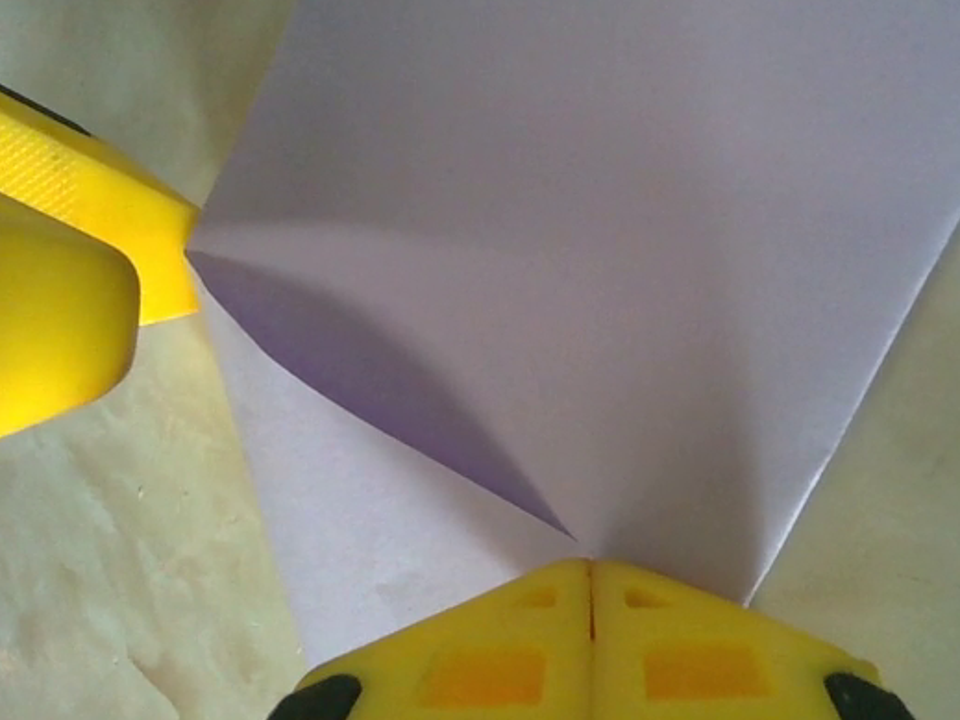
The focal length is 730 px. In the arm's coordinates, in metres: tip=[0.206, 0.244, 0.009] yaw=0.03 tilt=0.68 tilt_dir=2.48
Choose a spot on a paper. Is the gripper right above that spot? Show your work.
Paper: at (609, 163)
Where the gripper would land: (597, 595)
Offset right in the image ≈ 0.003 m
Offset up in the image ≈ 0.055 m
Image right, in the arm's axes = (cos(yaw), sin(yaw)) = (cos(0.03), sin(0.03)) = (1.000, 0.030)
Image up, in the arm's axes = (-sin(yaw), cos(yaw)) = (-0.030, 1.000)
Move = offset right * image right + offset up * image up = 0.003 * (1.000, 0.030) + 0.055 * (-0.030, 1.000) = (0.001, 0.055) m
New position = tip + move = (0.206, 0.244) + (0.001, 0.055) = (0.207, 0.299) m
Distance to move = sqrt(0.001^2 + 0.055^2) = 0.055 m
Lined up (within 0.02 m)? 0.055 >= 0.02, so no
